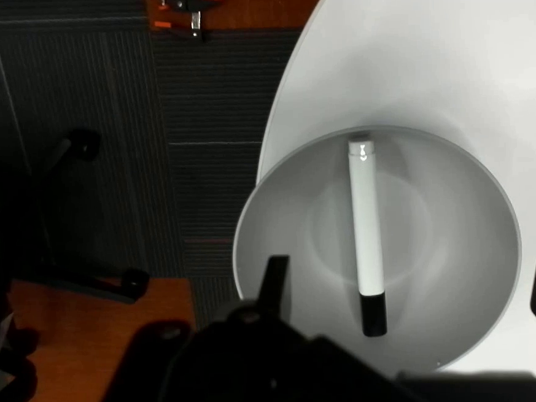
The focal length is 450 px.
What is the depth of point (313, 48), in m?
0.291
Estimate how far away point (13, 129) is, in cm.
106.2
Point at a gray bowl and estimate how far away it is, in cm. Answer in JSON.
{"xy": [449, 226], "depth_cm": 32.2}
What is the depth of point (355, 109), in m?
0.305
